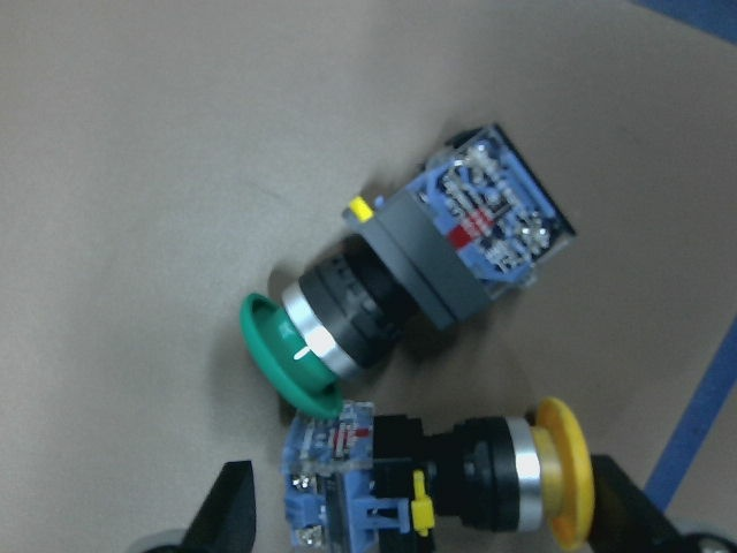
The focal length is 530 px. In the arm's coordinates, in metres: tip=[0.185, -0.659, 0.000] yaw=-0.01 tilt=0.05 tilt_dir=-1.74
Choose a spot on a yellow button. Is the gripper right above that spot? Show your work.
Yellow button: pixel (449, 484)
Where the gripper would land: (413, 470)
Offset right in the picture ~ 0.007 m
Offset up in the picture ~ 0.010 m, after correcting for the viewing angle (in raw pixels, the point is below the landing spot)
Picture right, in the arm's axes = (cos(yaw), sin(yaw)) = (cos(-0.01), sin(-0.01)) = (1.000, -0.010)
Picture up, in the arm's axes = (-sin(yaw), cos(yaw)) = (0.010, 1.000)
Move = offset right * picture right + offset up * picture up = 0.007 * (1.000, -0.010) + 0.010 * (0.010, 1.000) = (0.007, 0.010) m
New position = tip + move = (0.185, -0.659) + (0.007, 0.010) = (0.192, -0.649) m
Length of the move = sqrt(0.007**2 + 0.010**2) = 0.012 m
Lined up (within 0.02 m)? 0.012 < 0.02, so yes
